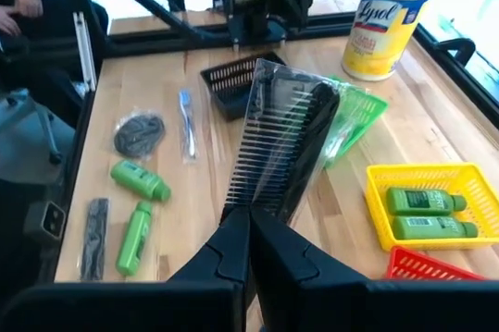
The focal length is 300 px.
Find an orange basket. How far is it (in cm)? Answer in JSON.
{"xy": [412, 266], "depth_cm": 34.8}
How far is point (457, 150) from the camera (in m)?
0.488
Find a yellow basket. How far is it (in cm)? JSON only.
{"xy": [459, 178], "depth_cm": 41.9}
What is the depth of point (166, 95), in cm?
60.1
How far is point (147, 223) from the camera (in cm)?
41.3
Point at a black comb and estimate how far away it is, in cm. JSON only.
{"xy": [294, 100], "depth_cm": 11.3}
